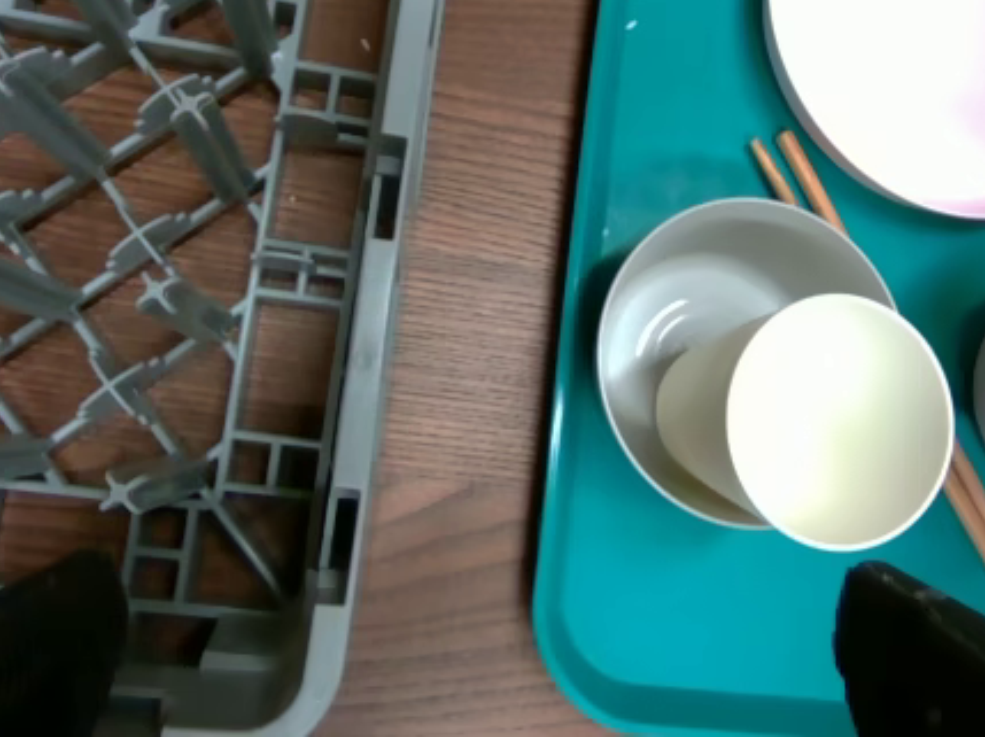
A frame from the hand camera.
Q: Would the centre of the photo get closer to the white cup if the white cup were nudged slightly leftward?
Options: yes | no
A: yes
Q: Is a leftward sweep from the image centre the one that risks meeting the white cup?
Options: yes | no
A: no
